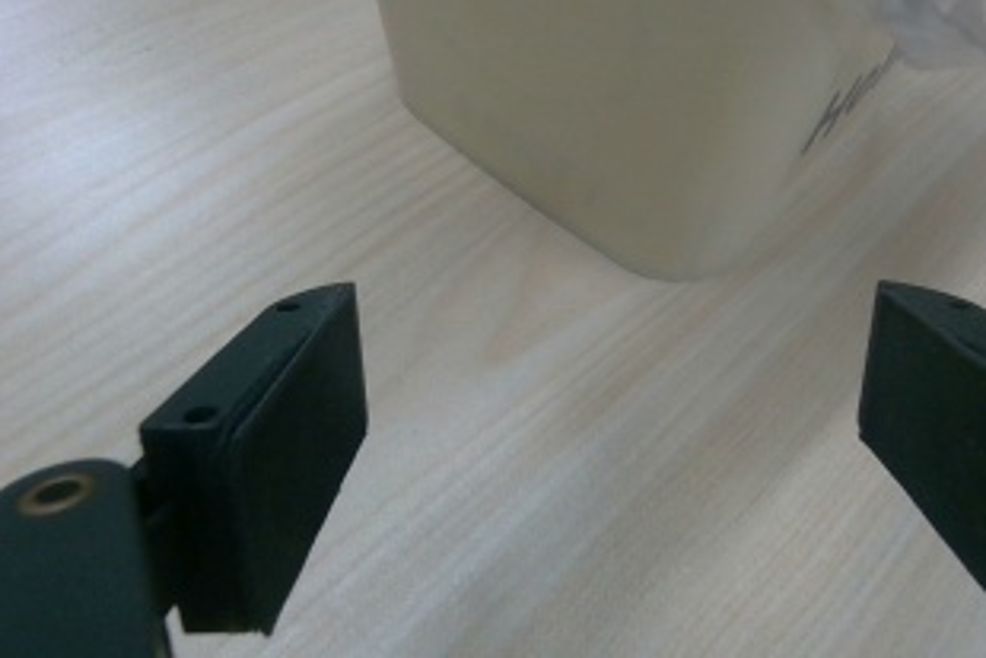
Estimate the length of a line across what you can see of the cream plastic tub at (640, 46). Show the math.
Actual size ≈ 14.4 cm
Opposite edges: (402, 87), (869, 87)
Apparent size = 869 - 402 = 467 px
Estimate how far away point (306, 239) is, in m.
0.209
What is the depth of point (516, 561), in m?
0.158
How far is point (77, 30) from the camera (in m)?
0.262
